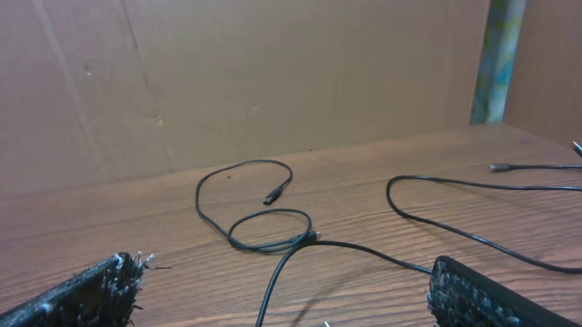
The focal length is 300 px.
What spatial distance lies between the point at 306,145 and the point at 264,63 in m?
0.192

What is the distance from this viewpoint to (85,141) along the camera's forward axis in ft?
1.935

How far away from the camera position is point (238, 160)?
639 mm

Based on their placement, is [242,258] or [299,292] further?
[242,258]

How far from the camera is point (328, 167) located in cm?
55.8

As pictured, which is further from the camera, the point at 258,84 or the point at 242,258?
the point at 258,84

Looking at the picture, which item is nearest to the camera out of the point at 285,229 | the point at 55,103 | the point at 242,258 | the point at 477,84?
the point at 242,258

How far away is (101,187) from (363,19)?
620mm

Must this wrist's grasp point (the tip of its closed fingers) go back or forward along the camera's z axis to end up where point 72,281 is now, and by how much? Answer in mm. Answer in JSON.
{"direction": "back", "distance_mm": 23}

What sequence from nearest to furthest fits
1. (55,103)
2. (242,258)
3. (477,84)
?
(242,258)
(55,103)
(477,84)

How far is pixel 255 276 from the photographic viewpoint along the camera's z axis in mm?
338

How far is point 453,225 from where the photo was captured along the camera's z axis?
37.2cm

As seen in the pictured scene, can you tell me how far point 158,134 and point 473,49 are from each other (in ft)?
2.182

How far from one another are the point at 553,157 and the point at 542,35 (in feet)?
0.757

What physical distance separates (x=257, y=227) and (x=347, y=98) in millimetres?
338

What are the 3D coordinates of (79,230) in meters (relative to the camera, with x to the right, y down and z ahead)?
(-0.335, 0.110, 0.469)

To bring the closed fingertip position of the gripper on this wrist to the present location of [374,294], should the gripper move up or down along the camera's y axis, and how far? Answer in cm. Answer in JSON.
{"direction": "down", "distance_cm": 9.9}

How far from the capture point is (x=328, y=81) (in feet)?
1.942

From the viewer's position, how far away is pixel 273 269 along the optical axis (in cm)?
34.4

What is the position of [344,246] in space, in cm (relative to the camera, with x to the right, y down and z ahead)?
(6.9, 10.4, 36.2)

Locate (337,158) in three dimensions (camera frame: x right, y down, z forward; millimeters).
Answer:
(99, -7, 591)

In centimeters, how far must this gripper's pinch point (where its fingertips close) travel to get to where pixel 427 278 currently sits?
26.9

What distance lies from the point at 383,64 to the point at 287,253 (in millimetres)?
431

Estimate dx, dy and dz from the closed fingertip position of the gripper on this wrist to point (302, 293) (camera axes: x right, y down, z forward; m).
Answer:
(0.015, 0.103, 0.213)

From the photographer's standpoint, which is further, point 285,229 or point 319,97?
point 319,97

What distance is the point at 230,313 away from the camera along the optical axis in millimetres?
297

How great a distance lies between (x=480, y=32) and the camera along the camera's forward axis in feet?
1.915
